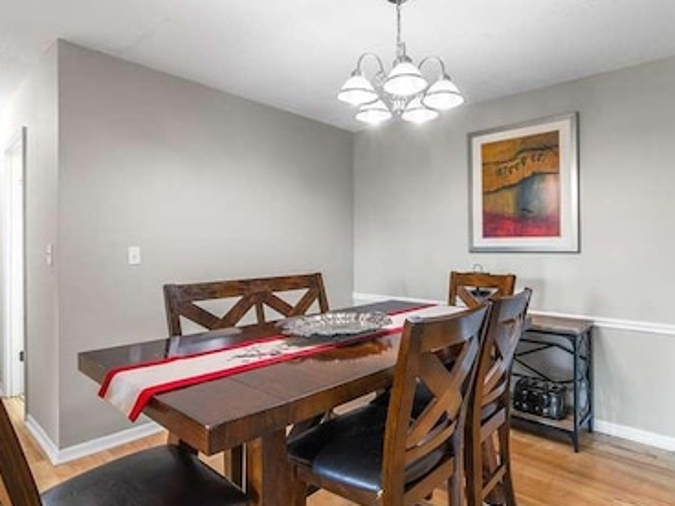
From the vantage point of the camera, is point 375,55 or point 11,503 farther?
point 375,55

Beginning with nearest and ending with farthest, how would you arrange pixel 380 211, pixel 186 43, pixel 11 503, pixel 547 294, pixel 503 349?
pixel 11 503 < pixel 503 349 < pixel 186 43 < pixel 547 294 < pixel 380 211

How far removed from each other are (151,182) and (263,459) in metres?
2.23

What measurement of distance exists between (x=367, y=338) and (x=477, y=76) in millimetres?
1983

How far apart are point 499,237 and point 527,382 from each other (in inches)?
39.5

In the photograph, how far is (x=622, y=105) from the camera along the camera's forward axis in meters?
2.70

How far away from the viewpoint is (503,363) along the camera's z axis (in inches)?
63.5

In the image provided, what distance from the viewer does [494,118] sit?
3.29 m

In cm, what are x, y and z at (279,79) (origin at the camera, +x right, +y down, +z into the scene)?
(-37, -115, 305)

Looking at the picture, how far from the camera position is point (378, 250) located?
4.12 m

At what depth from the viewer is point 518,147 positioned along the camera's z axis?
10.3 feet

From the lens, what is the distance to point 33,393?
2.97 meters

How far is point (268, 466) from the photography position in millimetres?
1159

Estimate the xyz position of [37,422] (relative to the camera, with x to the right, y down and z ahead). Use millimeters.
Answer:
(-1798, 1020, 2925)

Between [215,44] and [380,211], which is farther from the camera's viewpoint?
[380,211]

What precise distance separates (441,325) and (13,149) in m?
3.58

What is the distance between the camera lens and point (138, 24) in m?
2.34

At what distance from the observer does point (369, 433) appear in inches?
59.3

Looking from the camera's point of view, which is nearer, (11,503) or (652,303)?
(11,503)

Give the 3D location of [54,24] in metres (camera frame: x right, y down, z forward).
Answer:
(-1.40, -1.14, 2.36)

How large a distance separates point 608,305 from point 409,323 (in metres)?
2.26

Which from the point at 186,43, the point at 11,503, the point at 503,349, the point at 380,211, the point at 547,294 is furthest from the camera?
the point at 380,211

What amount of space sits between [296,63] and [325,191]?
1437mm
